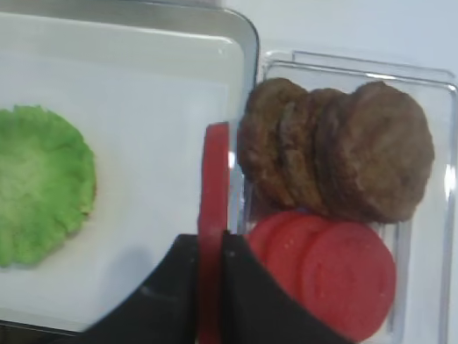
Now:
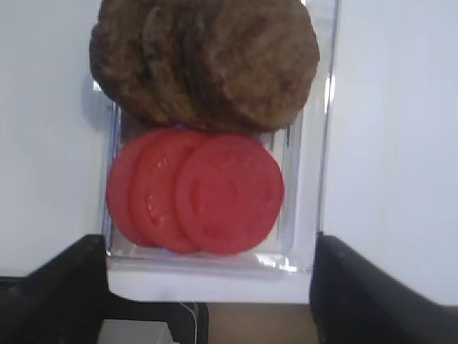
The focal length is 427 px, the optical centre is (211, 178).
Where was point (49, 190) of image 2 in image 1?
hidden
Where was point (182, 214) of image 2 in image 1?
[305, 296]
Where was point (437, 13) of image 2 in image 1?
out of view
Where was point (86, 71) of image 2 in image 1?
hidden
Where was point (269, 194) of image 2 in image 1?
[383, 284]
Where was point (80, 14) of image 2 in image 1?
[209, 105]
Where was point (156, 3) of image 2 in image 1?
[290, 100]
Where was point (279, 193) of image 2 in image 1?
[392, 284]
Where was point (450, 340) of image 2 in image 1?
on the gripper
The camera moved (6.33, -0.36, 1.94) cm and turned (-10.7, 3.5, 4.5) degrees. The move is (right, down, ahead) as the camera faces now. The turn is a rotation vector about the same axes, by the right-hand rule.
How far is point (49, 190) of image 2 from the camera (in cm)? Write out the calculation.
In image 1: hidden, so can't triangulate
Estimated depth ≈ 30.2 cm
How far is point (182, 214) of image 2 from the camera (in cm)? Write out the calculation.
In image 1: (305, 296)
Lens distortion: small
With the camera's turn undone = (305, 296) rotated by (10.7, -3.5, -4.5) degrees = (281, 206)
Parallax in x = 281 - 182 = 99 px
Pixels from centre = 281 - 211 = 70 px
Depth = (focal length × move right - pixels from centre × move ahead) / parallax = (427 × 6.33 - 70 × 1.94) / 99 = (2702.91 - 135.8) / 99 = 2567.11 / 99 = 25.9 cm
